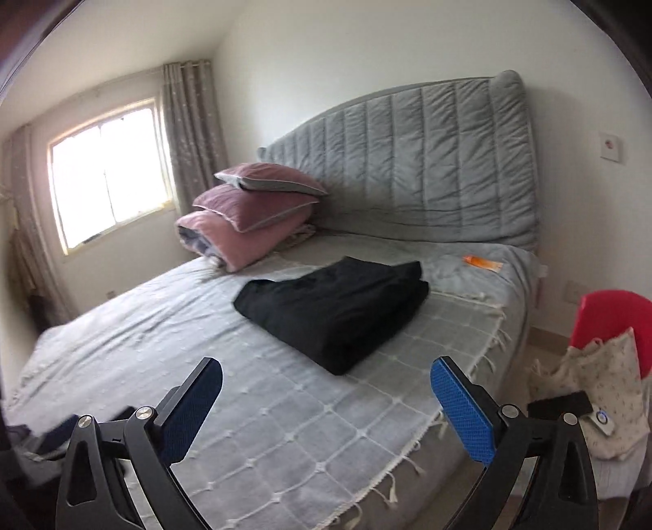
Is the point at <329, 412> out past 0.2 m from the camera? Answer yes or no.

Yes.

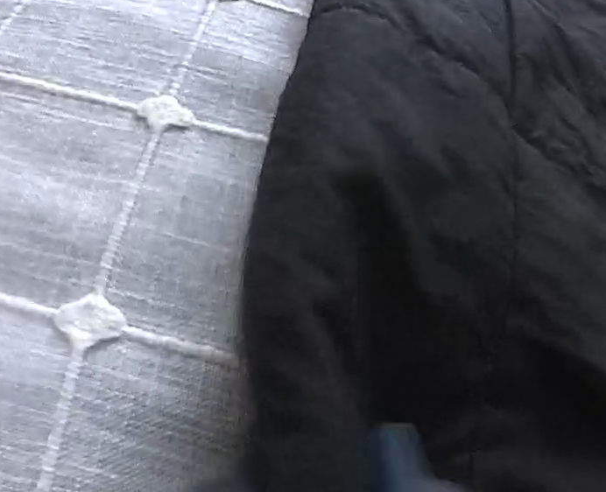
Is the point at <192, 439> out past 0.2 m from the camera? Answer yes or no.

No.

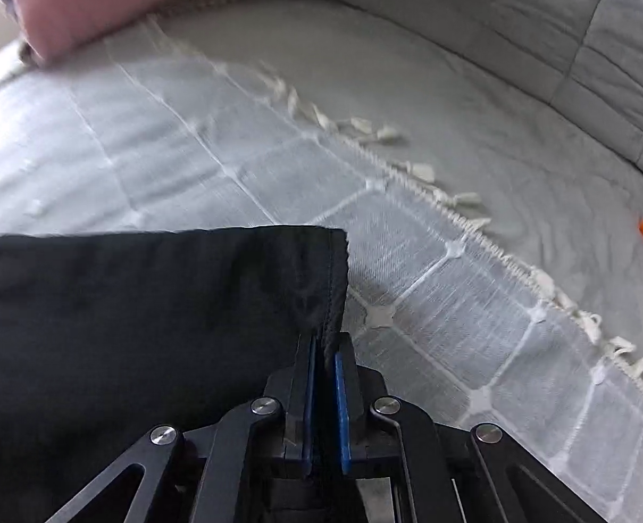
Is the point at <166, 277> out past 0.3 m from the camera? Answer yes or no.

No.

